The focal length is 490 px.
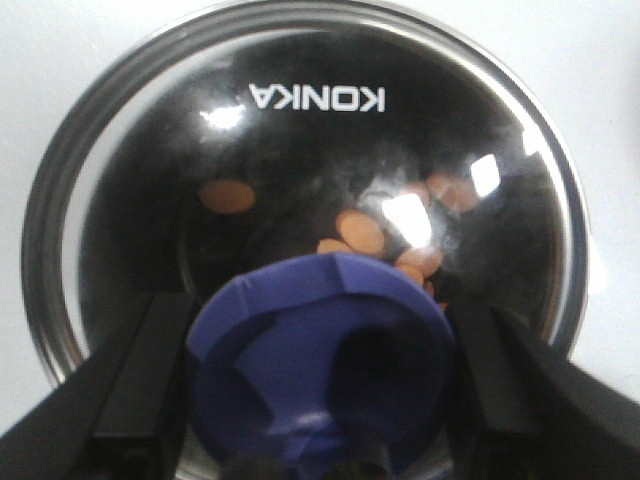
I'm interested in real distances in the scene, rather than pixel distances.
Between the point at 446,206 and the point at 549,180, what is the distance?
0.033m

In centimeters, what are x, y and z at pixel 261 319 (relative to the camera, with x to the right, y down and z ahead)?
(-1.1, 1.8, 8.9)

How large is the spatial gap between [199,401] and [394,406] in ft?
0.118

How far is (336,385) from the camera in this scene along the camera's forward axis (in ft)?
0.303

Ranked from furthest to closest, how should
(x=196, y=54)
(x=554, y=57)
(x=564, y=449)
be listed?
(x=554, y=57)
(x=196, y=54)
(x=564, y=449)

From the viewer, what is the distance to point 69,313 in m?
0.155

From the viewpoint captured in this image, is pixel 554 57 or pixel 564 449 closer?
pixel 564 449

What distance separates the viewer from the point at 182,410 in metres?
0.090

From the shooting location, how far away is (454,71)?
15.2 cm

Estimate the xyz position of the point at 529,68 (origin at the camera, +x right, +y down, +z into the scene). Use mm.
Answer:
(103, -74, 244)

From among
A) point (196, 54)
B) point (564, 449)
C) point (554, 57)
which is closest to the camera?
point (564, 449)

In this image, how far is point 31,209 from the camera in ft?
0.486

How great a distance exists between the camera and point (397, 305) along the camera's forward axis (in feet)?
0.295

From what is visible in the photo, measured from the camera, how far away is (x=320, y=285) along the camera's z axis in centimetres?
8.8

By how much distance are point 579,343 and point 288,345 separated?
22.5cm

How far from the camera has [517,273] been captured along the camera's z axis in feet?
0.525

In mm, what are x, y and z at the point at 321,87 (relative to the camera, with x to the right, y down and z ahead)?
(0, -41, 153)

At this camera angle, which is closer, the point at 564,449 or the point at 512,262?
the point at 564,449

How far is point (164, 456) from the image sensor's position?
0.077m

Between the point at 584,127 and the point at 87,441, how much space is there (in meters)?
0.256

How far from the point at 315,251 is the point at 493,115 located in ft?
0.232

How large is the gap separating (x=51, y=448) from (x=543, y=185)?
146 mm

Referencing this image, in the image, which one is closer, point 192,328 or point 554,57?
point 192,328
